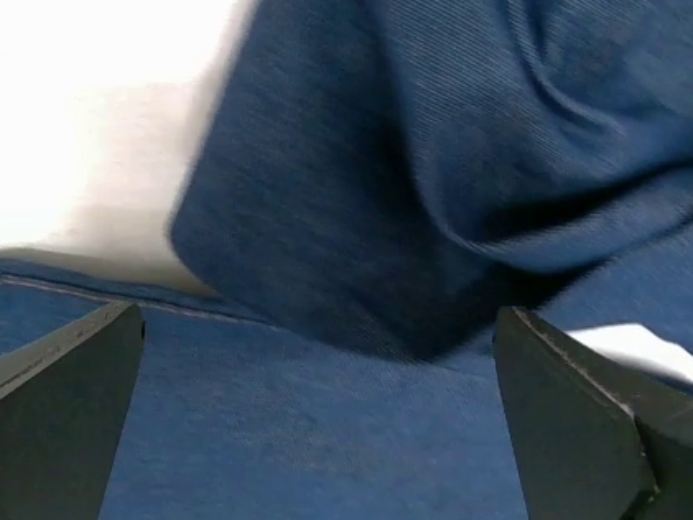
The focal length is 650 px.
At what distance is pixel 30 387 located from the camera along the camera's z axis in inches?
3.86

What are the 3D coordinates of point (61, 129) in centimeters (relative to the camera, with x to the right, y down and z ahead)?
(-7.1, -3.3, 16.0)

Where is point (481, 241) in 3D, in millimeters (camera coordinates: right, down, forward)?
(38, -5, 185)

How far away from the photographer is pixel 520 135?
0.169 m

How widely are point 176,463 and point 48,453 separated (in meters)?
0.155

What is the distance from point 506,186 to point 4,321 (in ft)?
0.501

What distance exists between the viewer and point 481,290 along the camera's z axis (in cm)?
20.9

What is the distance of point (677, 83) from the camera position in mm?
186

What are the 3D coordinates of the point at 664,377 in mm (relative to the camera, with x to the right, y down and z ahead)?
(138, 51, 281)

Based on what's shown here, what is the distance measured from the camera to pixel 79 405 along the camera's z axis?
11.6 centimetres

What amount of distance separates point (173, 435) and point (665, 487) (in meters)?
0.200

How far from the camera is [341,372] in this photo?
0.238 metres

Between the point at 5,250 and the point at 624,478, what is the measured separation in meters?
0.165

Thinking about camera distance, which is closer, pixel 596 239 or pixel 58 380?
pixel 58 380

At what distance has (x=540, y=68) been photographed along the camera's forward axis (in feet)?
0.529

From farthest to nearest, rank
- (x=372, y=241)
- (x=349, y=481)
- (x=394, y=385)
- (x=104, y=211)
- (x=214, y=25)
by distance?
(x=349, y=481) > (x=394, y=385) > (x=372, y=241) > (x=104, y=211) > (x=214, y=25)

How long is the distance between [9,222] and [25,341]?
44 millimetres

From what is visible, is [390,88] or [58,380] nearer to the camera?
[58,380]

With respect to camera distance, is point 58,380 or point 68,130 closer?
point 58,380

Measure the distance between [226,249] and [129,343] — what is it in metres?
0.051

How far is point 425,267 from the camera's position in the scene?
205 millimetres

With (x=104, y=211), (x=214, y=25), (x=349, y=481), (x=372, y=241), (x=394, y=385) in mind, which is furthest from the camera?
(x=349, y=481)

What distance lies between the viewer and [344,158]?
0.179 meters
